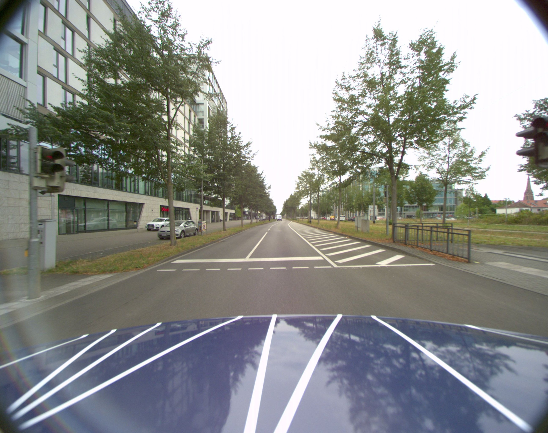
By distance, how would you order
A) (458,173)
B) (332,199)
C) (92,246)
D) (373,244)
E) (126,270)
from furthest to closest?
(332,199) > (458,173) > (92,246) > (373,244) > (126,270)

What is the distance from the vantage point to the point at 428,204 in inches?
1555

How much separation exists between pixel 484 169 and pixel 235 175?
23.7m

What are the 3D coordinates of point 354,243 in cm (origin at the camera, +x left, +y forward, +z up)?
(-443, 1079, -140)

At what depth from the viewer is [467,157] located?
1858 cm

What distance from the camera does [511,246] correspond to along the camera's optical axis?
8.30m

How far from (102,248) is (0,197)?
29.4 feet

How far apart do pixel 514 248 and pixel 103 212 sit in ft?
105

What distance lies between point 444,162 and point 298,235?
18.7 metres

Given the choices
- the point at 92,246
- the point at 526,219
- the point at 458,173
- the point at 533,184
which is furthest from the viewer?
the point at 526,219

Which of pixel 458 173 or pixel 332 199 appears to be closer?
pixel 458 173

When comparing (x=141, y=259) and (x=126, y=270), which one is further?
(x=141, y=259)

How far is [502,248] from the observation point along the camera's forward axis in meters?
8.24

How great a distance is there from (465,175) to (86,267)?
2675 centimetres

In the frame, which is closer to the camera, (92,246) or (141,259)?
(141,259)

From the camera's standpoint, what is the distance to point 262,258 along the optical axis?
801cm

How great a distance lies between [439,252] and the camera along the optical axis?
24.0ft

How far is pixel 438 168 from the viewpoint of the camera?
19.9 metres

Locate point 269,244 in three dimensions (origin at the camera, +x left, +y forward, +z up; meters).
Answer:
(0.38, 11.98, -1.62)

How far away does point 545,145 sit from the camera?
3.38 metres

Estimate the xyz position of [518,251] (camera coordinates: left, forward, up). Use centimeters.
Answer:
(-939, 744, -128)

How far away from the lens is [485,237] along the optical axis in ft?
38.6

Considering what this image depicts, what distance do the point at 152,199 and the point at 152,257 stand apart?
24.9 metres
